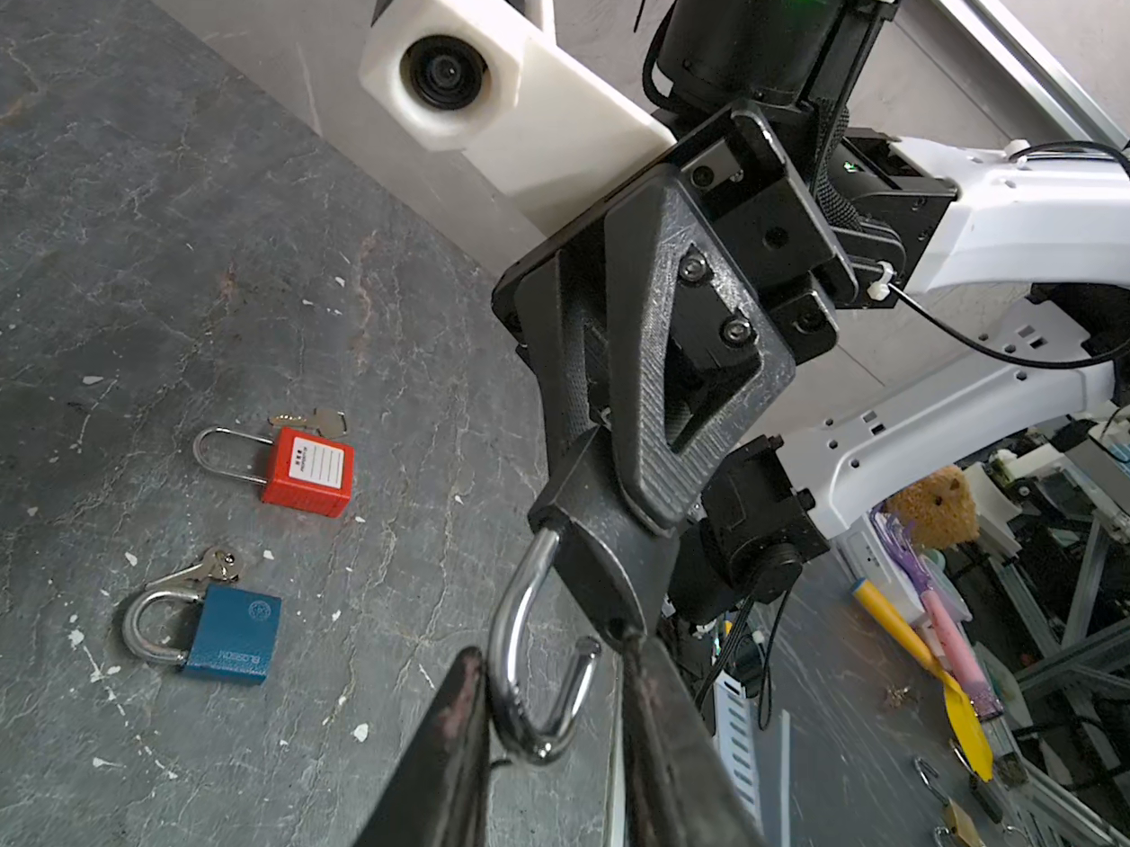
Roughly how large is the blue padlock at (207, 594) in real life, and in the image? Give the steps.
Actual size: about 5.8 cm
Opposite edges: (189, 672), (218, 550)
Apparent size = sqrt((218 - 189)^2 + (672 - 550)^2) = 125 px
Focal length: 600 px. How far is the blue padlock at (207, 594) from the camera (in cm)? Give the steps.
Distance = focal length * actual size / apparent size = 600 * 5.8 / 125 = 27.8 cm
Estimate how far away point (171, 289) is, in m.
0.400
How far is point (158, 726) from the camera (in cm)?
25.1
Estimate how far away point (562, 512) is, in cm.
10.7
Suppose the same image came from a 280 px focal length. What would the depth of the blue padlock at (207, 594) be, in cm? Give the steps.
Distance = focal length * actual size / apparent size = 280 * 5.8 / 125 = 13.0 cm
